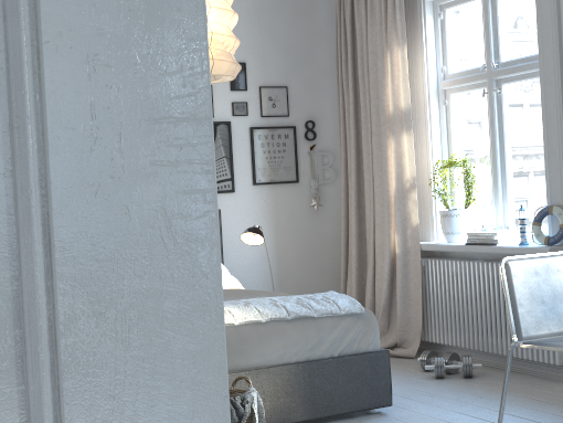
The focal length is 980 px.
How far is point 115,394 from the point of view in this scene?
667 mm

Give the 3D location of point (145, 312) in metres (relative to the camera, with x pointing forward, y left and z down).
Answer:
(0.68, 0.09, 0.07)

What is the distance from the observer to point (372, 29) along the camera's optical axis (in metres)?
6.60

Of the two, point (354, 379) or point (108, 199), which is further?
point (354, 379)

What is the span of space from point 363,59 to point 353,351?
8.57ft

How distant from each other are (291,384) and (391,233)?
2061mm

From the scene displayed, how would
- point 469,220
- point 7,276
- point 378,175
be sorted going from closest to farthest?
point 7,276
point 469,220
point 378,175

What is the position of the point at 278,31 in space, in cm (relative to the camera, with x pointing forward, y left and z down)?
(711, 2, -131)

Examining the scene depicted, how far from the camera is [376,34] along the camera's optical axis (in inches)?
256

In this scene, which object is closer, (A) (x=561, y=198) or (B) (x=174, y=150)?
(B) (x=174, y=150)

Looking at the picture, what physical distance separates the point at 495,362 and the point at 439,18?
7.42ft

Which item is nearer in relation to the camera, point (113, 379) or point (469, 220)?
point (113, 379)

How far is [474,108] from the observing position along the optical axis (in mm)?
6269

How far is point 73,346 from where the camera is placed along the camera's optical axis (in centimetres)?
65

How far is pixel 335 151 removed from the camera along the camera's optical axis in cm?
731

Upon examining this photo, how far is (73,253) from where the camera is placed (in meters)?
0.65

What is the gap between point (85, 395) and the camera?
0.66 metres

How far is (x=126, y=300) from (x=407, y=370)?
551 centimetres

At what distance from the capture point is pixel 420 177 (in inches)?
259

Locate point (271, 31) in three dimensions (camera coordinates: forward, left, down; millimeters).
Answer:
(7079, 76, -1304)

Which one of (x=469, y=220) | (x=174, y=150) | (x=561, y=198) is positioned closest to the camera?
(x=174, y=150)

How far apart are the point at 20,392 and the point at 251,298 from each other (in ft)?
14.1

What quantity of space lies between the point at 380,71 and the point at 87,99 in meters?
5.94
